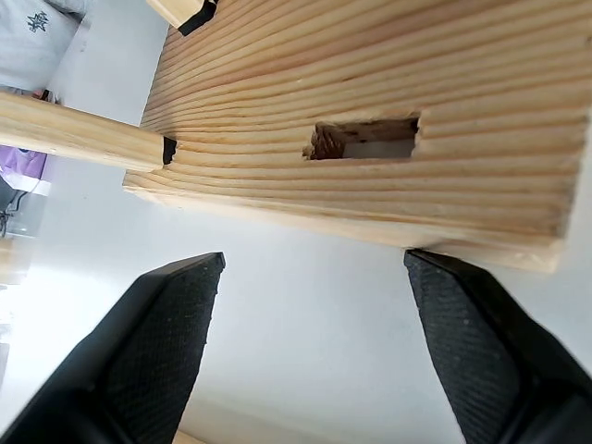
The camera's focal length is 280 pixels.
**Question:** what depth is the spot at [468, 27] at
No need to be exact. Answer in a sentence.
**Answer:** The camera is separated from the spot at [468, 27] by 0.08 metres.

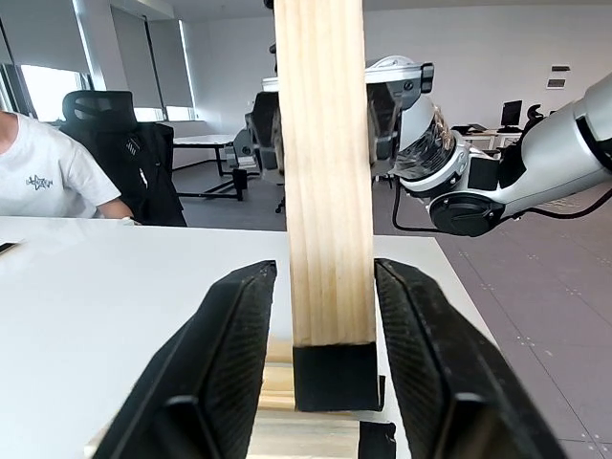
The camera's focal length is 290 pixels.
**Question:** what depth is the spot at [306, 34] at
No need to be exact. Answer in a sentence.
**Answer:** The camera is separated from the spot at [306, 34] by 0.10 metres.

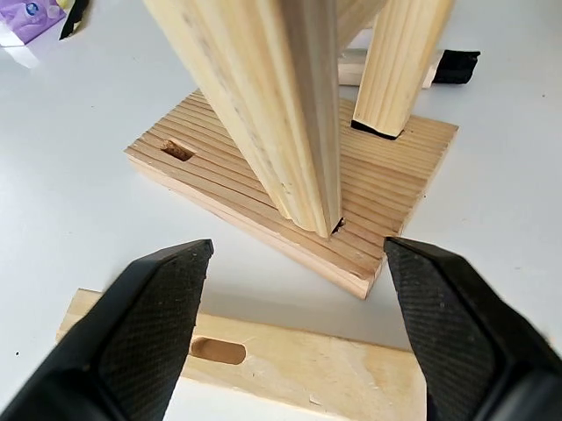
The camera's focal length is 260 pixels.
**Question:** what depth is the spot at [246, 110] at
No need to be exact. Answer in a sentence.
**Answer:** The camera is separated from the spot at [246, 110] by 0.08 metres.

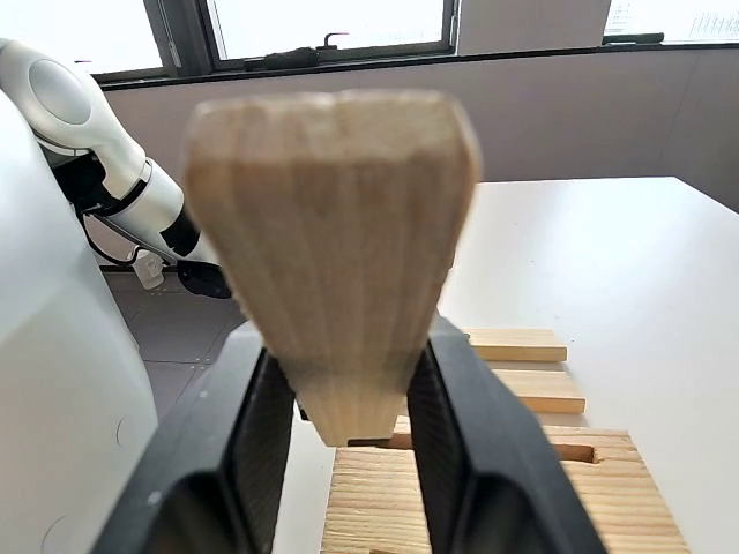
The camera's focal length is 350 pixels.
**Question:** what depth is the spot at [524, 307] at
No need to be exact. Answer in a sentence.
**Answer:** The camera is separated from the spot at [524, 307] by 0.45 metres.

